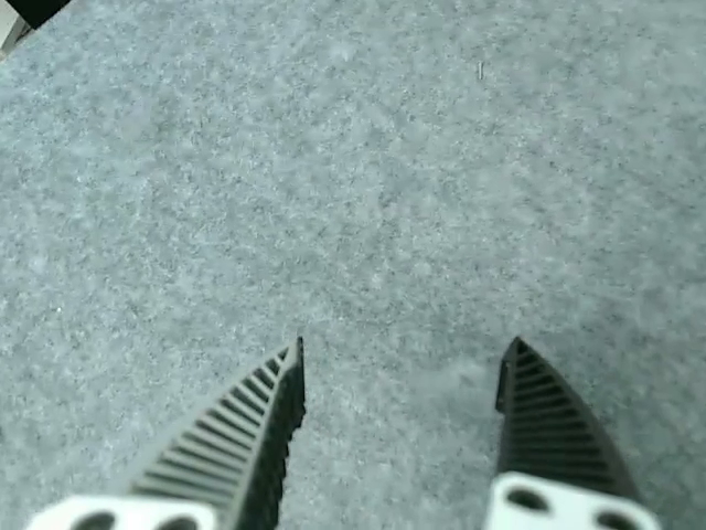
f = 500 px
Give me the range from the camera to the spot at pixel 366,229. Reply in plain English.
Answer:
Estimated at 22.5 centimetres.
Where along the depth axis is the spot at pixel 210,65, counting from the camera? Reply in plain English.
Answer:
Around 25.5 centimetres.
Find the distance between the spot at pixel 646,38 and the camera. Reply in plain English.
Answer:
The camera is 23.3 centimetres from the spot at pixel 646,38.
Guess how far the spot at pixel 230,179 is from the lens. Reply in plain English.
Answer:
The depth is 23.7 centimetres.
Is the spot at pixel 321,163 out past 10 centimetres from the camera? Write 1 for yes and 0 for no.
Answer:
1
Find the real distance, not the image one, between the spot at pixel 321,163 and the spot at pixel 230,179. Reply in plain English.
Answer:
Close to 4.4 centimetres.
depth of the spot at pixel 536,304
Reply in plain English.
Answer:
I'd say 21.0 centimetres.
